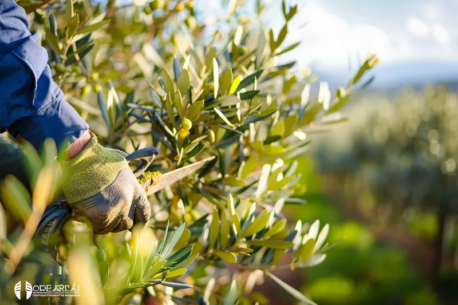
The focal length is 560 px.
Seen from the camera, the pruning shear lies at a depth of eight hundred forty millimetres.
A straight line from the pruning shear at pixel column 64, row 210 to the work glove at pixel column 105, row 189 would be sixty-six millimetres long.
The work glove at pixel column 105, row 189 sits eight hundred fifty-four millimetres from the camera.
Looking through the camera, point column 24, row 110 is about eight hundred fifty-eight millimetres away.
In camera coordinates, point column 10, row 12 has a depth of eight hundred sixty-seven millimetres.
